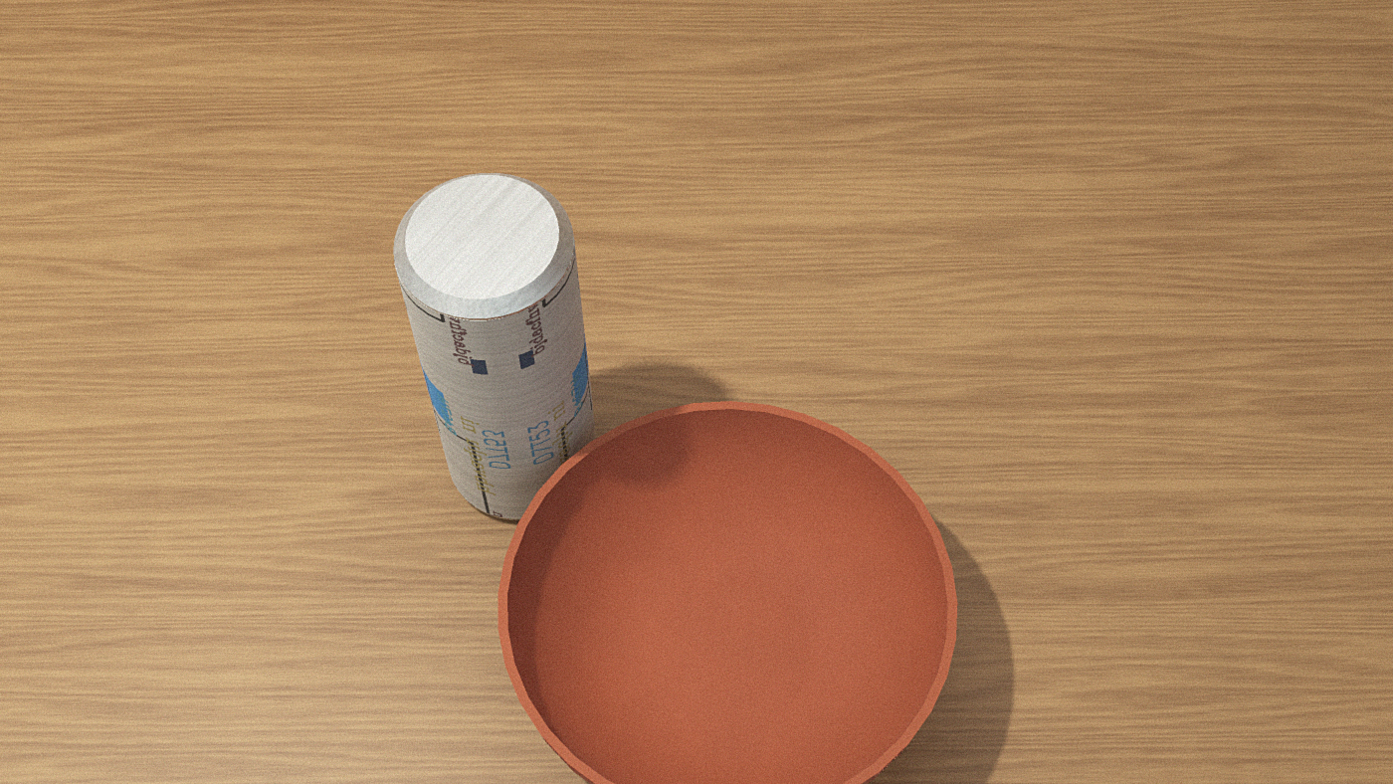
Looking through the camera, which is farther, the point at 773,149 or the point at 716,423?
the point at 773,149

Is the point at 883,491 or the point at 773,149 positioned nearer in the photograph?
the point at 883,491

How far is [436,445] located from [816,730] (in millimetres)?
172

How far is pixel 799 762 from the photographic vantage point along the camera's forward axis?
21.99 inches

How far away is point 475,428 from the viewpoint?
21.99 inches

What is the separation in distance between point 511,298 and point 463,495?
131 millimetres

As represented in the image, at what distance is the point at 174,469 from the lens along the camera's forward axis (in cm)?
62.6

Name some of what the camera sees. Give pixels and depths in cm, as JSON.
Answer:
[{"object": "can", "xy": [497, 333], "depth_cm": 51.0}]

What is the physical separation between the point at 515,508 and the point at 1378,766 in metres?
0.30

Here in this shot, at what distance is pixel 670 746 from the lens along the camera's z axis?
566mm

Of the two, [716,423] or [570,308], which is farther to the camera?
[716,423]

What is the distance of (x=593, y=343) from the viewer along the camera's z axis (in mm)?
653

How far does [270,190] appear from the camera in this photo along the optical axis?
691 millimetres

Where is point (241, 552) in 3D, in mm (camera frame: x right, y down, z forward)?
(-158, 56, 609)

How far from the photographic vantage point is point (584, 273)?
26.36 inches

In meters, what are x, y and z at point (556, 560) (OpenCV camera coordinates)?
(-0.046, 0.056, 0.580)

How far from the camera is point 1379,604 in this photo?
59.6 cm
